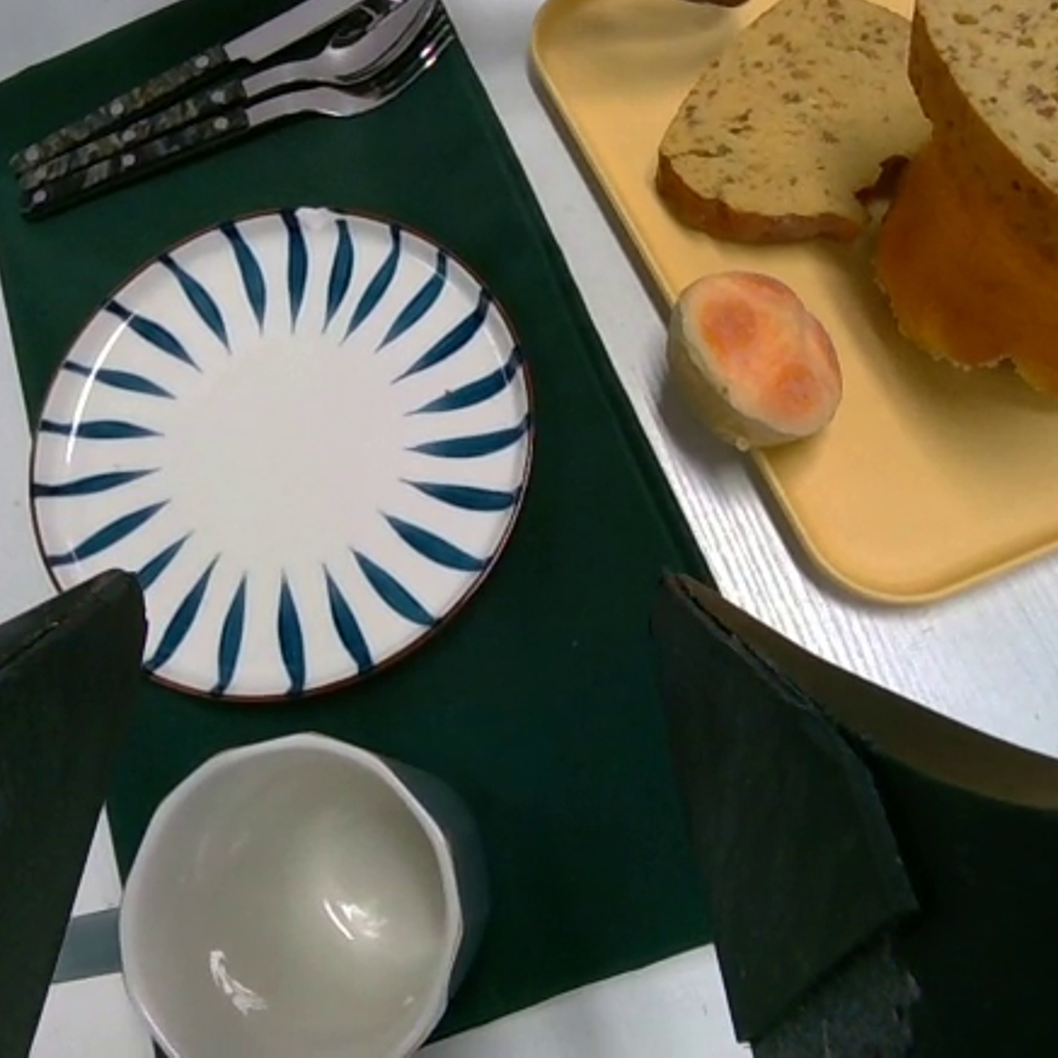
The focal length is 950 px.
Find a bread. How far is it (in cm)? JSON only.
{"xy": [792, 119], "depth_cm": 36.8}
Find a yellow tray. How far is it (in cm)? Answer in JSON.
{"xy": [950, 475], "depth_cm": 33.8}
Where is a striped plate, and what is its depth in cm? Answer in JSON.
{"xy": [286, 427], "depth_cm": 38.0}
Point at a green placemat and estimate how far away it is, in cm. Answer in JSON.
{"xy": [529, 705], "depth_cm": 32.8}
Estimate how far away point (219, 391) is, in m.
0.39
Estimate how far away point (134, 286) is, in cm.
40.0
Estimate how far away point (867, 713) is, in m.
0.09
